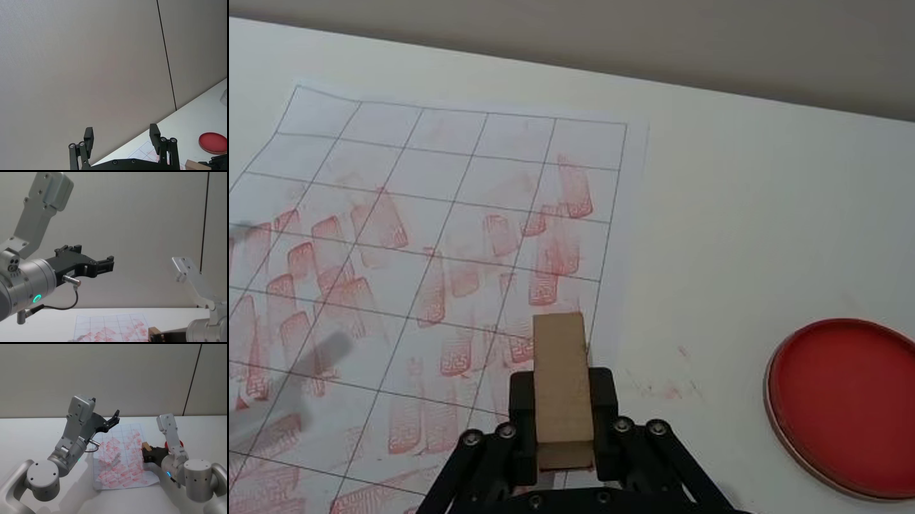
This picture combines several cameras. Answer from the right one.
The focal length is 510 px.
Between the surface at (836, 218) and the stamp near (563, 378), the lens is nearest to the stamp near (563, 378).
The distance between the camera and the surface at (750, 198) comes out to 9 inches.
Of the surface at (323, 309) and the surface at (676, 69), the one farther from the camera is the surface at (676, 69).
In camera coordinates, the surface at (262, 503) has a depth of 7 inches.
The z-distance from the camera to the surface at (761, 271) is 9 inches.
